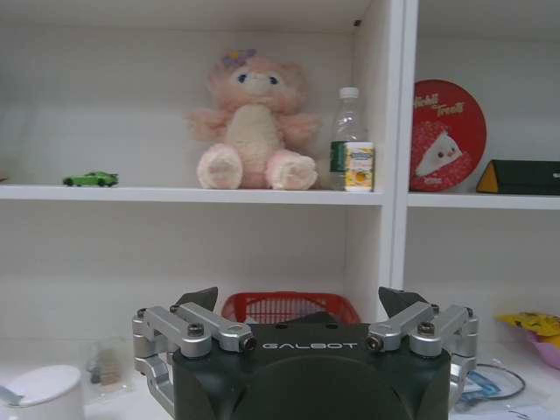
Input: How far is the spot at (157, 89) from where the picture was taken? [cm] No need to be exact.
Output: 72 cm
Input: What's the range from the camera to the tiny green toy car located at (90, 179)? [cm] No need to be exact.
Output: 55 cm
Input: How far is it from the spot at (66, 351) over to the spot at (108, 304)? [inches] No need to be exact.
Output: 5 in
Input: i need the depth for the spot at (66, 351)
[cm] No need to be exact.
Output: 71 cm
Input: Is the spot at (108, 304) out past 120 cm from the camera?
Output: No
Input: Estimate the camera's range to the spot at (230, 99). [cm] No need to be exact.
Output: 63 cm
